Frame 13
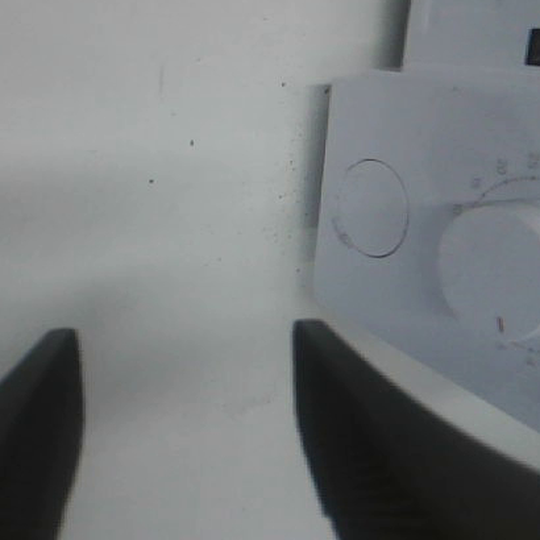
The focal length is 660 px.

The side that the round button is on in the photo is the right.
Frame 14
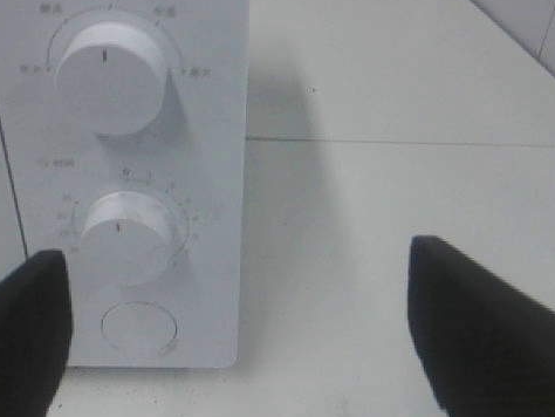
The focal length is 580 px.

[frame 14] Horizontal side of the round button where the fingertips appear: right
